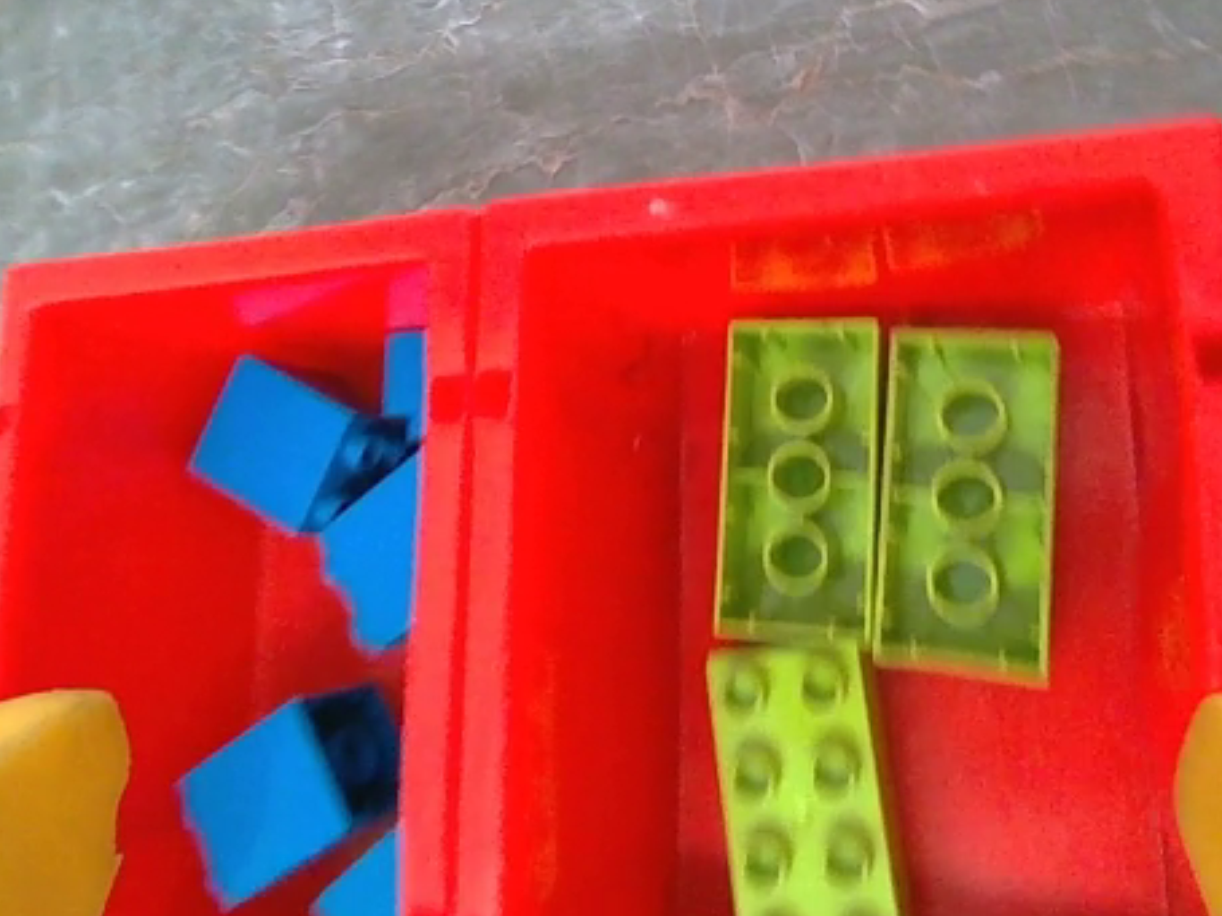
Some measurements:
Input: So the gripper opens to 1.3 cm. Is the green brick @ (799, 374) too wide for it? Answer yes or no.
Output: yes
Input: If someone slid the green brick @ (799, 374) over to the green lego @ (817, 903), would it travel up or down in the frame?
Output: down
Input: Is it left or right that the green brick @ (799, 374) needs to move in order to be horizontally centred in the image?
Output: left
